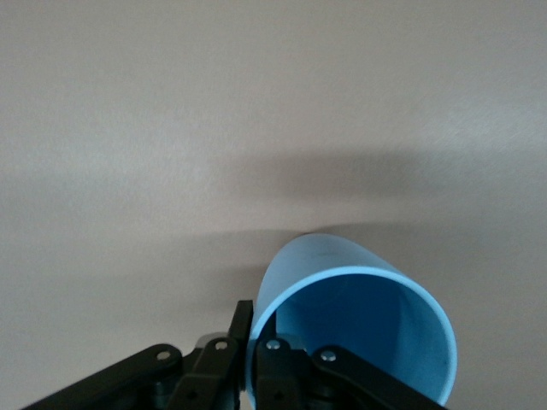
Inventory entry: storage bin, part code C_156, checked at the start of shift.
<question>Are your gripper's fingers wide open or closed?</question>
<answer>Closed, or nearly so</answer>
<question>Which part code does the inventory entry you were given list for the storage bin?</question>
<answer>C_156</answer>
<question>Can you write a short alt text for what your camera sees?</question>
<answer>A black robot gripper at the rim of a blue cup against a plain grey surface.</answer>
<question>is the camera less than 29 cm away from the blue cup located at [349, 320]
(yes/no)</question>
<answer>Yes.</answer>
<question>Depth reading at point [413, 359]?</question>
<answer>The depth is 14.9 cm.</answer>
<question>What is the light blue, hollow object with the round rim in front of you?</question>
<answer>It looks like a plain plastic cup lying on its side.</answer>
